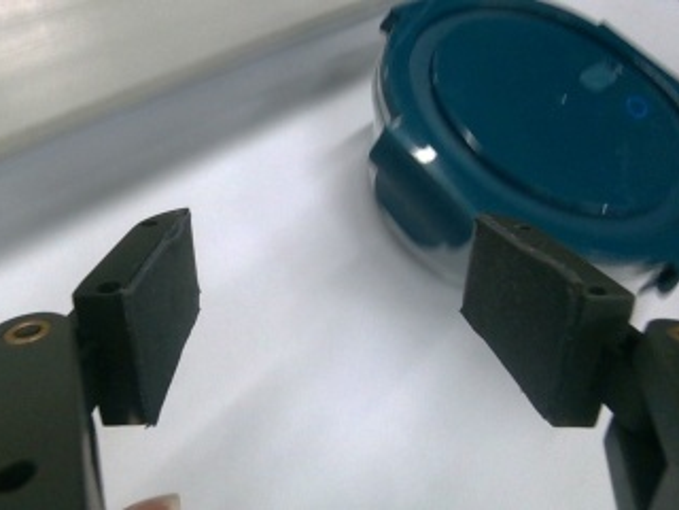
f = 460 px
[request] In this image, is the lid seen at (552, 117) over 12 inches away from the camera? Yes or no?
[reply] No
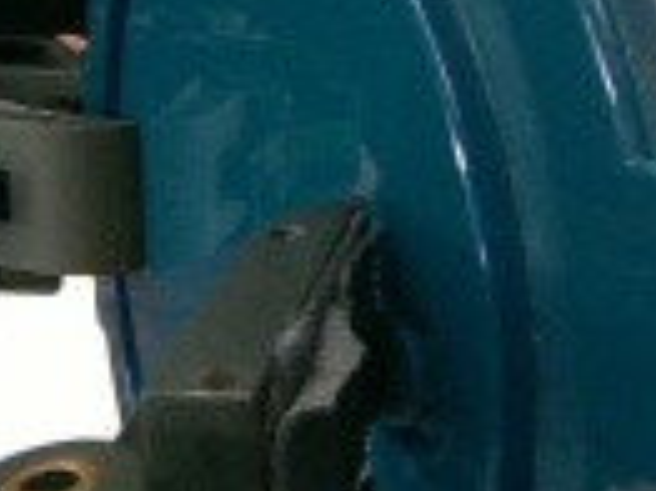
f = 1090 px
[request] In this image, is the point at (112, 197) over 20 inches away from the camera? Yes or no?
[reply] No
